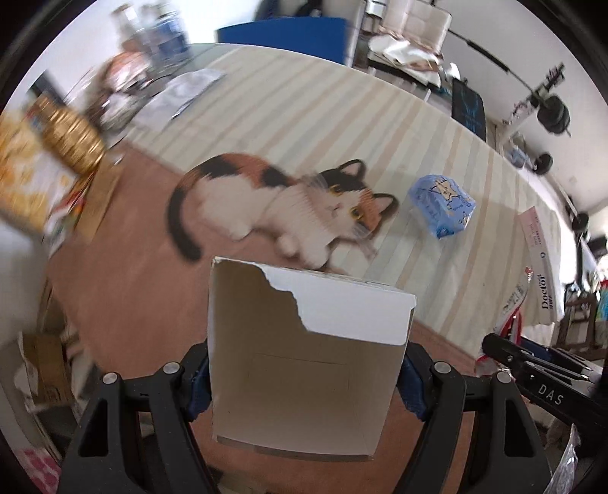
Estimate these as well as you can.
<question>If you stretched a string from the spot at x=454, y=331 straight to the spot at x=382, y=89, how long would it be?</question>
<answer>Around 0.442 metres, point to point.</answer>
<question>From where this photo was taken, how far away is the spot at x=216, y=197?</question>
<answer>I'd say 0.285 metres.</answer>
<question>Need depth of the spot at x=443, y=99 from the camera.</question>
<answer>The camera is 1.382 metres from the spot at x=443, y=99.</answer>
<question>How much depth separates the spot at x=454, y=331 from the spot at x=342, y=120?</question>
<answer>0.074 metres, approximately.</answer>
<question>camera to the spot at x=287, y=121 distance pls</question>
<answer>Looks like 0.322 metres.</answer>
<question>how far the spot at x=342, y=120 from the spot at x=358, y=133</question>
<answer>About 0.037 metres apart.</answer>
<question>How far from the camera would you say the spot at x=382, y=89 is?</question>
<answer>0.356 metres from the camera.</answer>
